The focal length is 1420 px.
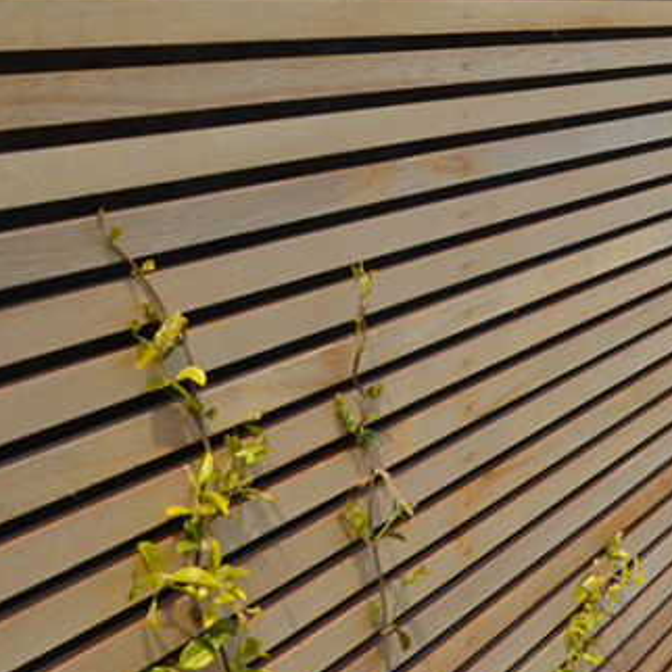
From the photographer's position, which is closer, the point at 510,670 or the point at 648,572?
the point at 510,670

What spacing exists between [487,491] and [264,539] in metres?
0.62

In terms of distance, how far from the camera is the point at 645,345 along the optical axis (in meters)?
2.91

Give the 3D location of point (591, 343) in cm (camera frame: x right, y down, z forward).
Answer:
(48, 1, 267)

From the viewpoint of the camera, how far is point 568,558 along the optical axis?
266cm

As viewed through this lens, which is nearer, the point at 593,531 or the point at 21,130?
the point at 21,130

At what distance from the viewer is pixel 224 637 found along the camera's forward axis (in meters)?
1.72

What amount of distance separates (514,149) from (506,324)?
0.29 metres

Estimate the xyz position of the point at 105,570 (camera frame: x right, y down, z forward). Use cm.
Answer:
(-25, 25, 159)

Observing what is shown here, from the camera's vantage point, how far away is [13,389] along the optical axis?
145 cm

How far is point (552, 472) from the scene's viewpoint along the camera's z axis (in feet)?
8.44

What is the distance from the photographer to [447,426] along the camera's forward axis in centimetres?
222

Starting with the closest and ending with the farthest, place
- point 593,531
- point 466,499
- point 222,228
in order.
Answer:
point 222,228 → point 466,499 → point 593,531

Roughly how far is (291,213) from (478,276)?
55 centimetres

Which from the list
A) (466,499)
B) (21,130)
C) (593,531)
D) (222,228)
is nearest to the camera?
(21,130)

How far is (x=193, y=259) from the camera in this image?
169 cm

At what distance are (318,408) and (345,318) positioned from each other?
0.13m

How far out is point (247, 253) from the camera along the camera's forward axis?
1.75 m

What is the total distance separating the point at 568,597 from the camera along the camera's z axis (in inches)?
105

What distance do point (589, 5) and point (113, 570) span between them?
1477mm

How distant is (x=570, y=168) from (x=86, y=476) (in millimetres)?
1296

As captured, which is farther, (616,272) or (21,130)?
(616,272)

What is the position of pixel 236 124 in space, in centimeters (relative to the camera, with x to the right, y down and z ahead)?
(-12, -26, 173)
